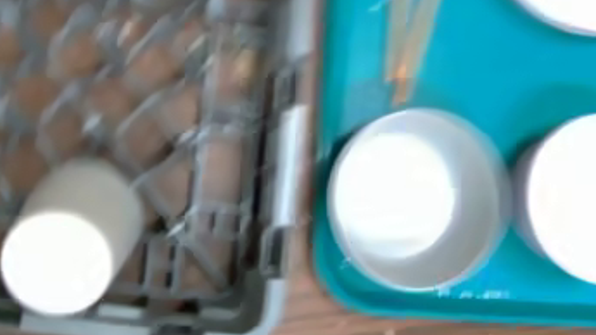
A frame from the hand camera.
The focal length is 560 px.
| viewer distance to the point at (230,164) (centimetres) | 39.4 |
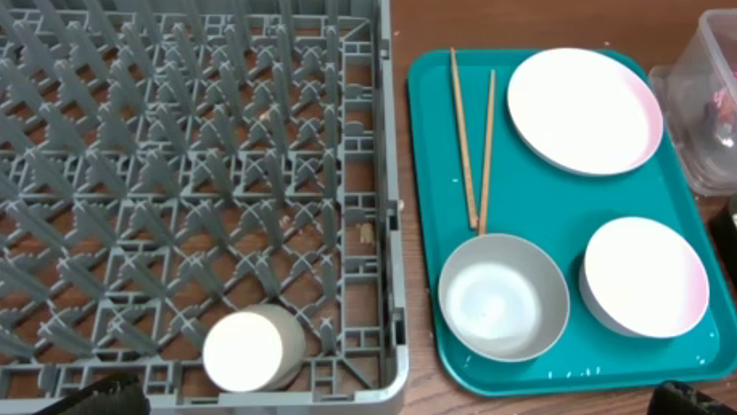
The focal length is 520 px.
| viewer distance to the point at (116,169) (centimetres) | 54.5 |
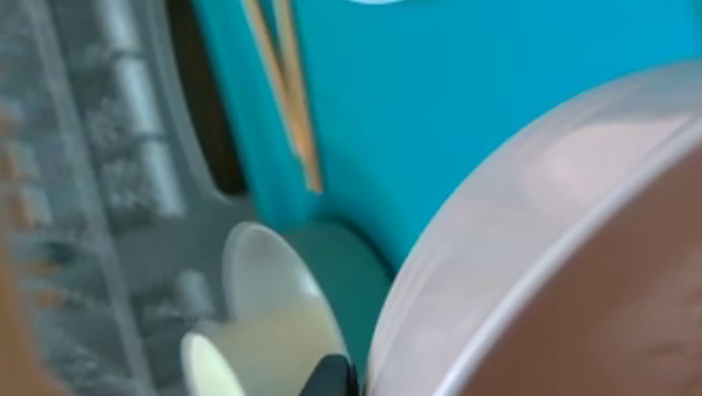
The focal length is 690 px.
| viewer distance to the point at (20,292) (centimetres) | 84.1 |
